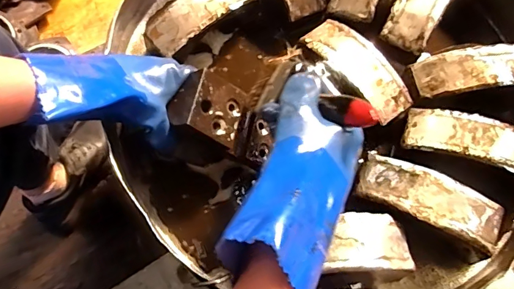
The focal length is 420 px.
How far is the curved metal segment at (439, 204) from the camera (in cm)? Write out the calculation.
Endpoints: (360, 167), (500, 231)
True span ≈ 17.4 cm
Span in pixels = √((500 - 360)² + (231 - 167)²) = 154 px
Distance from the camera = focal length × true span / span in pixels = 420 × 17.4 / 154 = 47.5 cm
